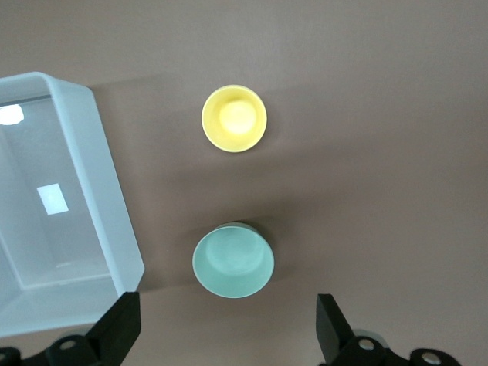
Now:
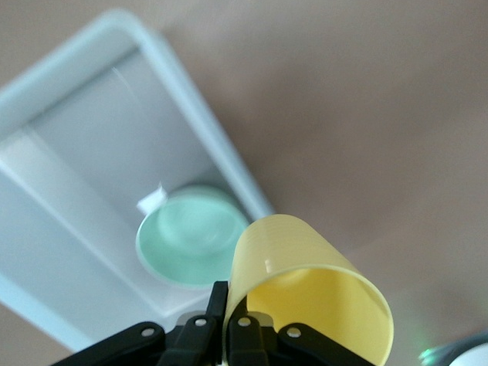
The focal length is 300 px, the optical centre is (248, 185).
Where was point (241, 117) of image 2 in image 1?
[128, 154]
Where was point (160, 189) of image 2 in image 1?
[59, 183]
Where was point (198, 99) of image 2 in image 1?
[104, 133]
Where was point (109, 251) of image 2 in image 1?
[4, 216]
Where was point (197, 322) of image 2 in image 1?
on the gripper
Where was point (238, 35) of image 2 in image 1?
[139, 104]
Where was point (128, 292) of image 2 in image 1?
[4, 254]
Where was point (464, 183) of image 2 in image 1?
[276, 257]
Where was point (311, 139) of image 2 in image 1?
[172, 186]
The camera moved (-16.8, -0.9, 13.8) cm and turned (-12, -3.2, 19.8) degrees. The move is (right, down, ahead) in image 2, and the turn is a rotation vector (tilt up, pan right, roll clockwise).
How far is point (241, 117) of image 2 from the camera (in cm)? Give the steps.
Same point in image 1: (128, 154)
Lens distortion: small
With the camera's turn undone = (128, 154) rotated by (12, 3.2, -19.8) degrees = (129, 132)
Parallax in x = 129 - 241 = -112 px
Pixels from centre = 129 - 248 = -119 px
Depth = (focal length × move right - pixels from centre × move ahead) / parallax = (300 × (-16.8) - (-119) × 13.8) / (-112) = (-5040 - (-1642.2)) / (-112) = -3397.8 / (-112) = 30.3 cm
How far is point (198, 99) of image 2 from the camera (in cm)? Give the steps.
Same point in image 1: (104, 133)
Lens distortion: small
With the camera's turn undone = (104, 133) rotated by (12, 3.2, -19.8) degrees = (98, 120)
Parallax in x = 98 - 198 = -100 px
Pixels from centre = 98 - 248 = -150 px
Depth = (focal length × move right - pixels from centre × move ahead) / parallax = (300 × (-16.8) - (-150) × 13.8) / (-100) = (-5040 - (-2070)) / (-100) = -2970 / (-100) = 29.7 cm
